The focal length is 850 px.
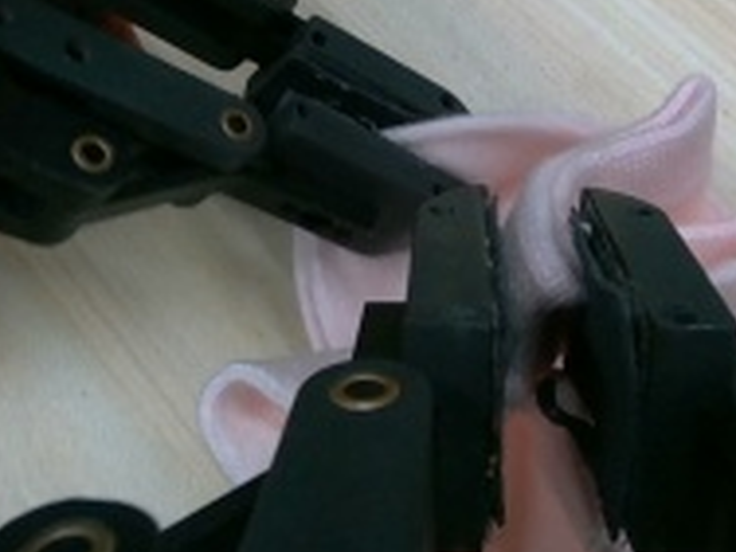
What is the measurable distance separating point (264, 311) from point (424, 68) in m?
0.061

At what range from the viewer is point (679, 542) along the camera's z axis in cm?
7.5

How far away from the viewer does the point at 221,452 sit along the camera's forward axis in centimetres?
15.3

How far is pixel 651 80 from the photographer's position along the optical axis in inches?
6.82

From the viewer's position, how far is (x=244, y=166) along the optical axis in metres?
0.127

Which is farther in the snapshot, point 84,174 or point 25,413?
point 25,413

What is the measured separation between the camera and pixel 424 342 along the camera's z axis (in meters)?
0.075

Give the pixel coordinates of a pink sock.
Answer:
[651, 182]

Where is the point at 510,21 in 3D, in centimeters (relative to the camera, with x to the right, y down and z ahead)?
(3.1, -5.6, 18.0)

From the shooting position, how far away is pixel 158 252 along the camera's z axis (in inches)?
6.81

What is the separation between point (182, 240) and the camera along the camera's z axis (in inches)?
6.82

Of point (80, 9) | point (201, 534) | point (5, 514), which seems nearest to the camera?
point (201, 534)

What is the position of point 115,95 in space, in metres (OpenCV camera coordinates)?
(-0.032, -0.024, 0.113)

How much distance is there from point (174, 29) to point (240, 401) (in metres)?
0.062

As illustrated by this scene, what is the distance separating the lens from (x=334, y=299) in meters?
0.155

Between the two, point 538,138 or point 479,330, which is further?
point 538,138

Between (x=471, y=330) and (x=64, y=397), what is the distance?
0.374 feet

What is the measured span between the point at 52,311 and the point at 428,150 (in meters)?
0.083
